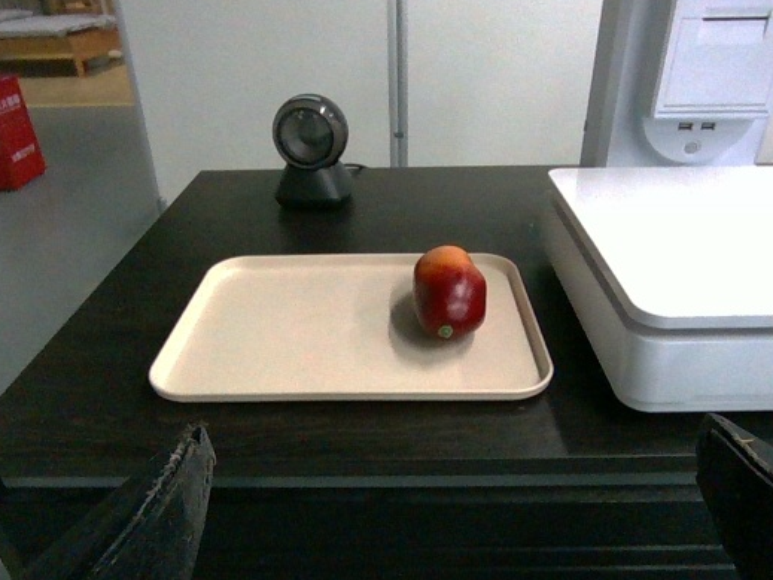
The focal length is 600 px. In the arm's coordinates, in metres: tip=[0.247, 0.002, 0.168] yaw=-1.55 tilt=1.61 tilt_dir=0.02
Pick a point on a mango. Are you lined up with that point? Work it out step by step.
Mango: at (447, 291)
Where the gripper would land if lowered straight down: below the picture
Error right in the picture ~ 0.032 m
Error up in the picture ~ 0.339 m
Picture right, in the arm's axes = (cos(yaw), sin(yaw)) = (cos(-1.55), sin(-1.55)) = (0.021, -1.000)
Picture up, in the arm's axes = (-sin(yaw), cos(yaw)) = (1.000, 0.021)
Move = error right * picture right + error up * picture up = 0.032 * (0.021, -1.000) + 0.339 * (1.000, 0.021) = (0.340, -0.025) m
New position = tip + move = (0.247, 0.002) + (0.340, -0.025) = (0.587, -0.023) m
Distance to move = sqrt(0.340**2 + (-0.025)**2) = 0.341 m
Lined up (within 0.02 m)? 0.341 >= 0.02, so no
